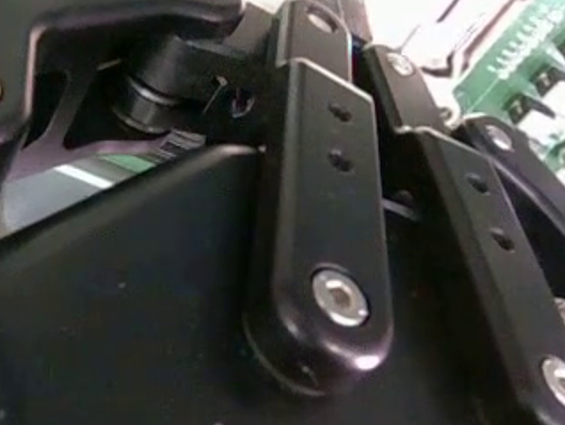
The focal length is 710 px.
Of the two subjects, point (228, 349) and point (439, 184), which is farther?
point (439, 184)

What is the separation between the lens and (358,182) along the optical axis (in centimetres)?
8.1

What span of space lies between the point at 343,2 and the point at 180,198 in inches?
2.80

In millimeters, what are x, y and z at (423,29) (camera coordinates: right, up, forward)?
(35, 46, 180)

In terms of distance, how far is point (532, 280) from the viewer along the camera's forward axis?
8.2cm

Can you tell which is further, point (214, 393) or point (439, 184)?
point (439, 184)

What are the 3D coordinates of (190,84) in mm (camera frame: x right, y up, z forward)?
(-14, 19, 105)

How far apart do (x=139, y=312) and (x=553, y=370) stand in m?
0.041

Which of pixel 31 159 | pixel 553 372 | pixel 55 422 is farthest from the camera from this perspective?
pixel 31 159

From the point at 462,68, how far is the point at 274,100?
0.114 m

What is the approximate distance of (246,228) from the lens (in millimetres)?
74

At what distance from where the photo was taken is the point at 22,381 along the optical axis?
5.1 cm

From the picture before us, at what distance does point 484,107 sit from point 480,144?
0.099m

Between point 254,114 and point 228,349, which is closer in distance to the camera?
point 228,349

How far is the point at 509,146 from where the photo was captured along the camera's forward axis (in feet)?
0.375

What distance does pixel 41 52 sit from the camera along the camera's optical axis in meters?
0.084

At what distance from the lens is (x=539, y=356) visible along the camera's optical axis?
0.071 metres

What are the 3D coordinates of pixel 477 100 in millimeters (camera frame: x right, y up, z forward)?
(54, 31, 203)

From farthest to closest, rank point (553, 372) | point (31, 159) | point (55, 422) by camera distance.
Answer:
point (31, 159) > point (553, 372) > point (55, 422)

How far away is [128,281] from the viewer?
0.204ft

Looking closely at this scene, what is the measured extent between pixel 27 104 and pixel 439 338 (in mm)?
50

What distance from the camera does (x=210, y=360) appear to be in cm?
6.0
